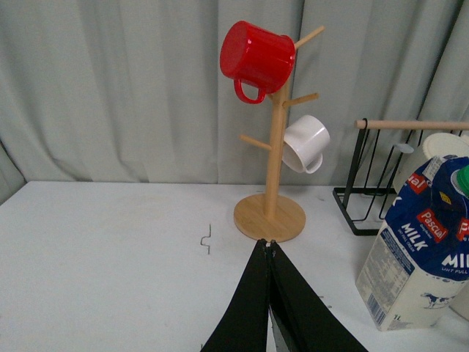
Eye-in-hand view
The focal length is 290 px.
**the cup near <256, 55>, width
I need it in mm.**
89 mm

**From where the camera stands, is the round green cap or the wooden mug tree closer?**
the round green cap

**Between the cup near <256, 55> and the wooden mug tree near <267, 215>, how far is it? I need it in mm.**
272 mm

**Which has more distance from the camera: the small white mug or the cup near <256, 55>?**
the small white mug

